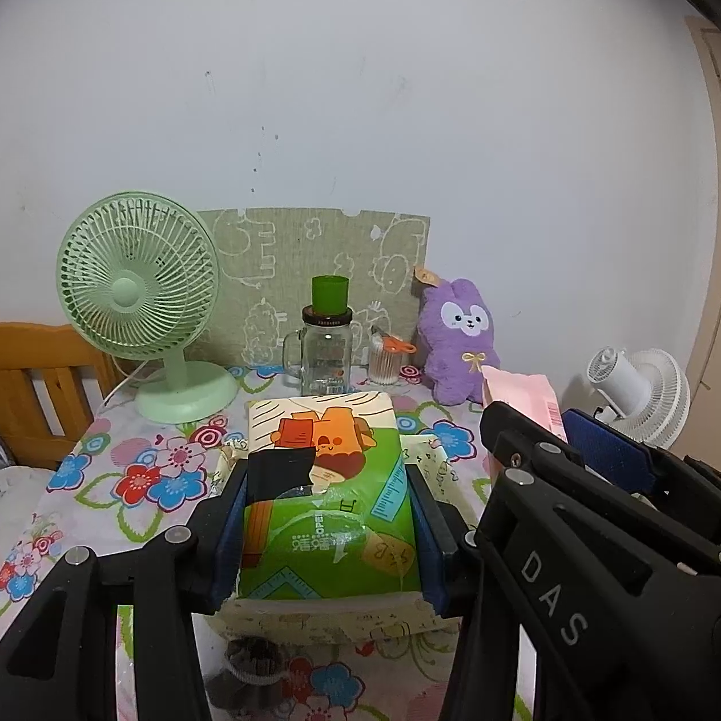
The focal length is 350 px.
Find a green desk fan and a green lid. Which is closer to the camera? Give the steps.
Green desk fan: at (138, 271), depth: about 33.4 cm
Green lid: at (328, 289), depth: about 46.6 cm
Compare the depths: 33.4 < 46.6
Closer to the camera: green desk fan
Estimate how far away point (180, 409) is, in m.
0.486
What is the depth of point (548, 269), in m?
0.598
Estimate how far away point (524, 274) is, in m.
0.602
